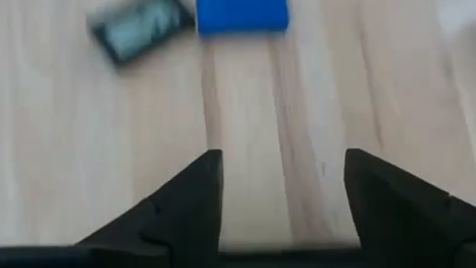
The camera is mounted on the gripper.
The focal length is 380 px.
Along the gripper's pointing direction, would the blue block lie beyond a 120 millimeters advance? Yes.
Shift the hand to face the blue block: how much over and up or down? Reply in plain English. Before approaching the blue block, the arm must first move 14 millimeters left and 26 millimeters up.
